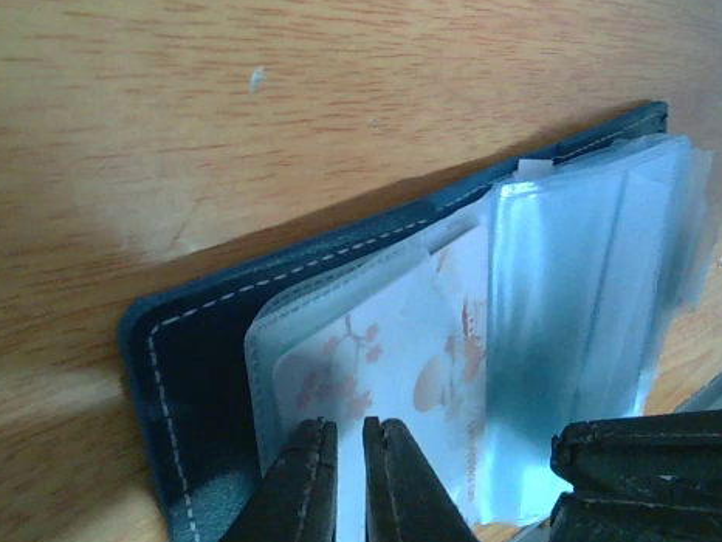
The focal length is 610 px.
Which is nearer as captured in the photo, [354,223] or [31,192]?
[31,192]

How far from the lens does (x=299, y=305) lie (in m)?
0.094

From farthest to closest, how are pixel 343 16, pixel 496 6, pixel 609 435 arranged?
1. pixel 609 435
2. pixel 496 6
3. pixel 343 16

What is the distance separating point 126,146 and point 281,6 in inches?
1.13

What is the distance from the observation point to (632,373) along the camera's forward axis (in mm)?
165

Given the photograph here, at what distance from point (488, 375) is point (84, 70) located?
0.343 ft

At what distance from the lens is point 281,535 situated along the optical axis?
2.44 inches

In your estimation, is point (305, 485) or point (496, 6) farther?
point (496, 6)

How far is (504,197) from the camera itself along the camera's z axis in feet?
0.400

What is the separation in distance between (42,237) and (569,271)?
0.110 metres

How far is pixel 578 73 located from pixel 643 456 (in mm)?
85

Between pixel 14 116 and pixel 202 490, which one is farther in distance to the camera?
pixel 202 490

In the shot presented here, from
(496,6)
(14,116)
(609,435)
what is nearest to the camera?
(14,116)

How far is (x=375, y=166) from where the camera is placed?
0.104 metres

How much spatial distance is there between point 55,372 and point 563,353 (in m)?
0.113

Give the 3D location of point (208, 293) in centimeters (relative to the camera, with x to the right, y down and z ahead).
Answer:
(-2.2, 0.3, 8.6)

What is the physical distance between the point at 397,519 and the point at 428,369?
5.4 cm

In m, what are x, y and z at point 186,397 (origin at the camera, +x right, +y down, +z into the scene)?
(-0.025, 0.018, 0.089)

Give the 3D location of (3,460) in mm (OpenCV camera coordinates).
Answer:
(-46, 24, 77)

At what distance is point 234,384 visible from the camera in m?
0.094

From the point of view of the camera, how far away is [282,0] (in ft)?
0.267

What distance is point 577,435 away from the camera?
13.6 cm

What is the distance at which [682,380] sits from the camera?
0.283 metres
